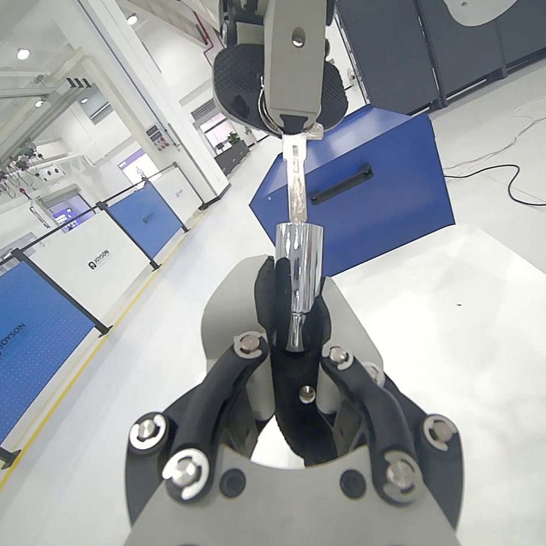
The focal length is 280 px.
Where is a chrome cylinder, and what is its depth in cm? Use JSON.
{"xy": [298, 240], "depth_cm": 10.6}
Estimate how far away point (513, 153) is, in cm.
189.0
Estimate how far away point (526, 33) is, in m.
3.012
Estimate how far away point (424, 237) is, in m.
0.590
